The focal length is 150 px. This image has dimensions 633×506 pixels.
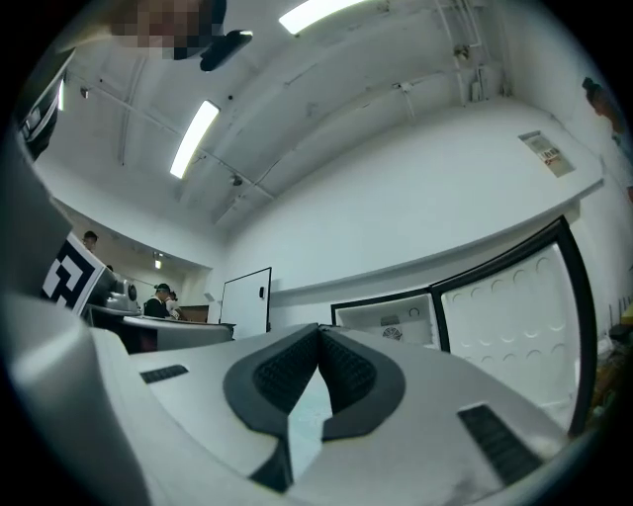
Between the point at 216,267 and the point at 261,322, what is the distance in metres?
2.175

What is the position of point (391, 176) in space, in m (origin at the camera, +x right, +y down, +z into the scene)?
(0.698, -0.711, 1.252)

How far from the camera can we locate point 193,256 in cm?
246.6

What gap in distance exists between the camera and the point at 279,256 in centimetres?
178.5

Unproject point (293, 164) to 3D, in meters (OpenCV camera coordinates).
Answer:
(-0.344, -1.223, 1.922)

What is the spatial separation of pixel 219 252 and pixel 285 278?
227.7 cm

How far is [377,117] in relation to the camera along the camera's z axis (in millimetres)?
1341

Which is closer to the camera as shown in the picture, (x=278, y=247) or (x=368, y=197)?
(x=368, y=197)

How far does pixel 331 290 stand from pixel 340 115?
1.925 meters

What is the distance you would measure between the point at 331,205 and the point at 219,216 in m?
2.631

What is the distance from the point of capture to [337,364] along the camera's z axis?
0.265 feet

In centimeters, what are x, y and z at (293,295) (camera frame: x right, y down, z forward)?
(-27.3, 50.2, 161.8)

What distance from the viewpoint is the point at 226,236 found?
316.8 centimetres

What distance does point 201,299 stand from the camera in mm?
2999

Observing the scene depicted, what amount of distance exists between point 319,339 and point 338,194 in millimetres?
1636

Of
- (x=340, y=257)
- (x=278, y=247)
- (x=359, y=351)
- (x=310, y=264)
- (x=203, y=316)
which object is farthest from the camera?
(x=203, y=316)

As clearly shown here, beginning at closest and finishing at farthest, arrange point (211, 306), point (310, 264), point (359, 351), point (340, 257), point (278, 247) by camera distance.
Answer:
1. point (359, 351)
2. point (340, 257)
3. point (310, 264)
4. point (278, 247)
5. point (211, 306)

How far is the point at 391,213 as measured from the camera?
3.736 ft

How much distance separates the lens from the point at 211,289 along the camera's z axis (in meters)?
2.556

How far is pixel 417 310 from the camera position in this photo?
1.959 ft

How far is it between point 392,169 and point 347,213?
637 millimetres

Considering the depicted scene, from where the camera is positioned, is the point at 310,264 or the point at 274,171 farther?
the point at 274,171

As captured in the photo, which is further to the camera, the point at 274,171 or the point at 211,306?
the point at 211,306
